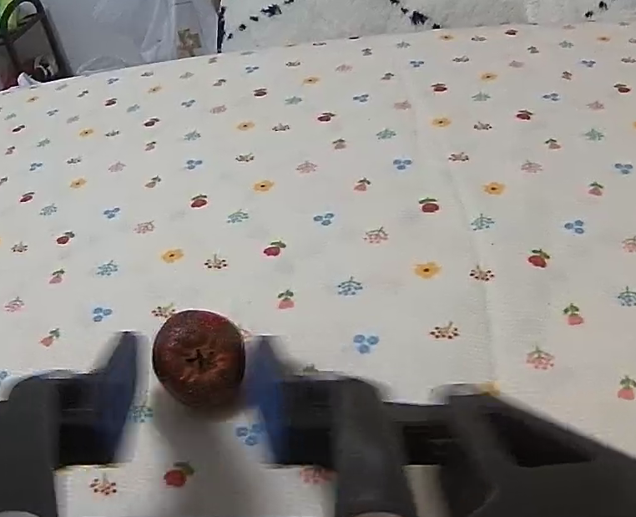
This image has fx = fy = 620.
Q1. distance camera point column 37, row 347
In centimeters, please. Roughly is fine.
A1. 19

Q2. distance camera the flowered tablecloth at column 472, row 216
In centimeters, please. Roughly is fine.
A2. 21

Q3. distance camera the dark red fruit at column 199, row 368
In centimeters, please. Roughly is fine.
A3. 16

